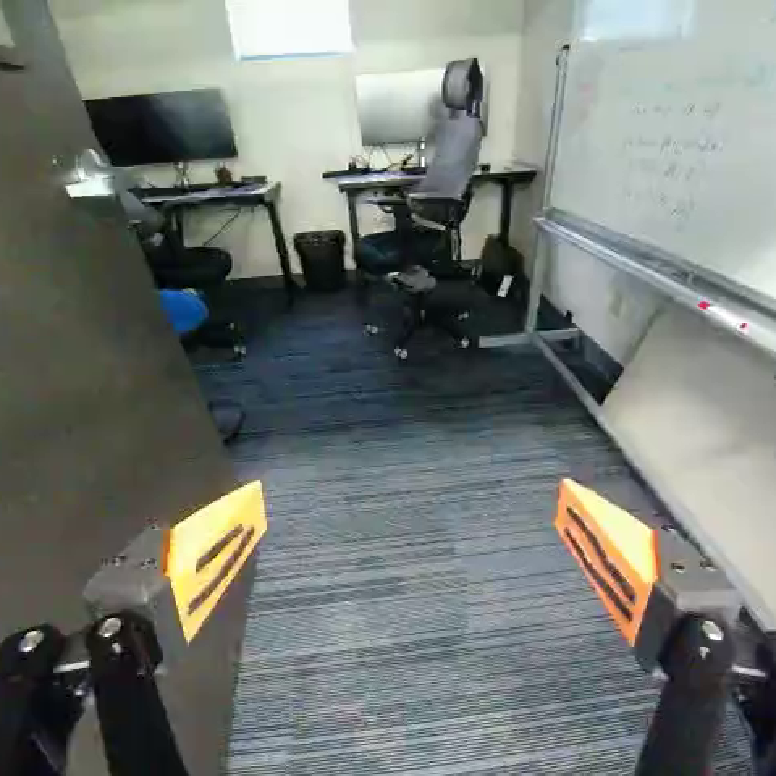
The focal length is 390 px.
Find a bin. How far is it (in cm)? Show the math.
Location: (320, 259)
Endpoints: (301, 261), (343, 261)
Size in the image = 343 − 301 = 42 px
Physical size ≈ 30.6 cm
Distance from the camera = focal length × physical size / size in the image = 390 × 30.6 / 42 = 284.1 cm
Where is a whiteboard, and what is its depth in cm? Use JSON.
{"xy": [746, 146], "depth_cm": 76.3}
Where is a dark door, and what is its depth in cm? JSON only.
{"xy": [18, 404], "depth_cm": 40.2}
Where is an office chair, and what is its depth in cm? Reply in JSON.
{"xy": [438, 178], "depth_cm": 189.9}
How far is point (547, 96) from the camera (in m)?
2.155
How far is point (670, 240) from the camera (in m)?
1.004
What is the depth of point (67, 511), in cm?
45.1
